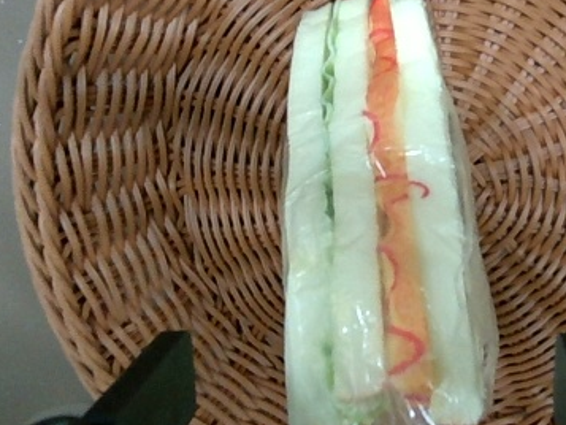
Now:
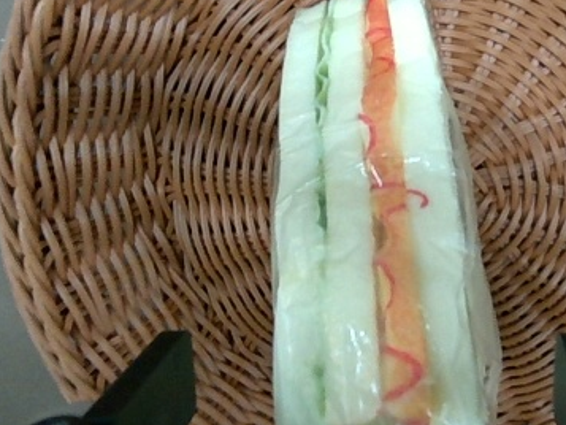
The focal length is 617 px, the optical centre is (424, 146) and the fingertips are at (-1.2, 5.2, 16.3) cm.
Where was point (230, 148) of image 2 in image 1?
[239, 144]
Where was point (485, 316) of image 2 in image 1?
[483, 301]
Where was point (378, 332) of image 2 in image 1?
[383, 312]
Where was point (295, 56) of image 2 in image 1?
[302, 56]
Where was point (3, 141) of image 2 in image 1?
[25, 137]
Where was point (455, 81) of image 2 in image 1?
[455, 80]
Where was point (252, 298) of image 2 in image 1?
[260, 289]
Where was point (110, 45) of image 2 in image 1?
[125, 45]
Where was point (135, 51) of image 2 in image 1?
[149, 51]
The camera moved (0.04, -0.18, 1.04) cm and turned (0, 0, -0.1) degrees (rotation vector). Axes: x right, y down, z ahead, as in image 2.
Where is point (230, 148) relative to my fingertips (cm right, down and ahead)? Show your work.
Same point in image 1: (239, 144)
Lens distortion: small
With the camera's turn undone = (239, 144) rotated by (0, 0, 0.1) degrees = (239, 144)
Disparity in x = 239 - 230 = 9 px, too small to triangulate
Estimated depth ≈ 24.0 cm
Right of the camera = (x - centre x) · depth / focal length = (230 - 424) · 24.0 / 617 = -7.5 cm
Down from the camera = (y - centre y) · depth / focal length = (148 - 146) · 24.0 / 617 = 0.1 cm
Offset = (right, down, depth) - fingertips = (-7.5, 0.1, 24.0) - (-1.2, 5.2, 16.3) = (-6.3, -5.1, 7.7) cm
Is that point where the fingertips would close? no
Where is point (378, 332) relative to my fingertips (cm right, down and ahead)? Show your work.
Same point in image 1: (383, 312)
Lens distortion: small, but the point shifts too little to triangulate reliably
Estimated depth ≈ 13.9 cm
Right of the camera = (x - centre x) · depth / focal length = (378 - 424) · 13.9 / 617 = -1.0 cm
Down from the camera = (y - centre y) · depth / focal length = (332 - 146) · 13.9 / 617 = 4.2 cm
Offset = (right, down, depth) - fingertips = (-1.0, 4.2, 13.9) - (-1.2, 5.2, 16.3) = (0.2, -1.0, -2.4) cm
Is that point where the fingertips would close? maybe
